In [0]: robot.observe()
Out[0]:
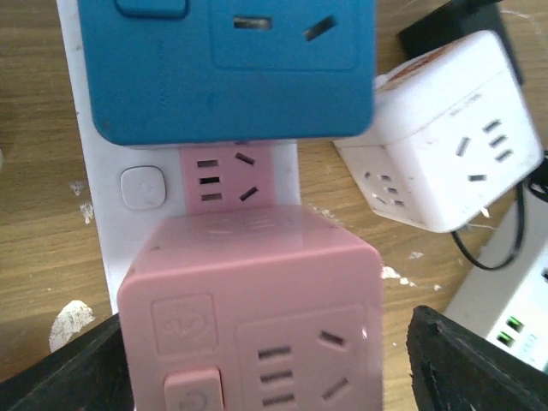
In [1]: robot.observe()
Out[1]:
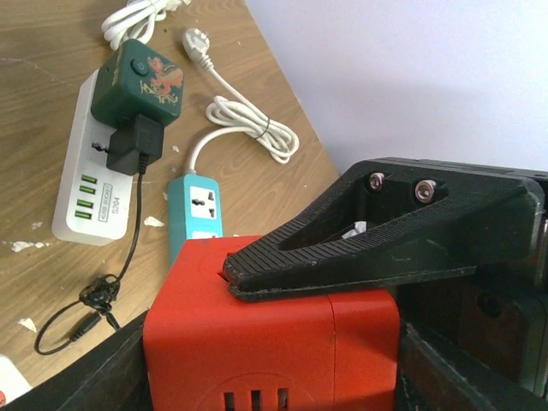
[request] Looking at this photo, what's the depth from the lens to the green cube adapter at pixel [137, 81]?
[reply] 26.5 cm.
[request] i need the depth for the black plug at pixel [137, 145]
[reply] 26.5 cm.
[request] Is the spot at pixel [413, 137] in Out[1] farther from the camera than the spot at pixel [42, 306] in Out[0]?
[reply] Yes.
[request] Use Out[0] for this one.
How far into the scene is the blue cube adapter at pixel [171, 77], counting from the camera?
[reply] 6.4 cm.
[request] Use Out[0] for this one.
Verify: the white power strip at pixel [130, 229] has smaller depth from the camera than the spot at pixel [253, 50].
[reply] No.
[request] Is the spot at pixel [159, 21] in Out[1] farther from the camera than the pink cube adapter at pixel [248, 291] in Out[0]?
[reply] Yes.
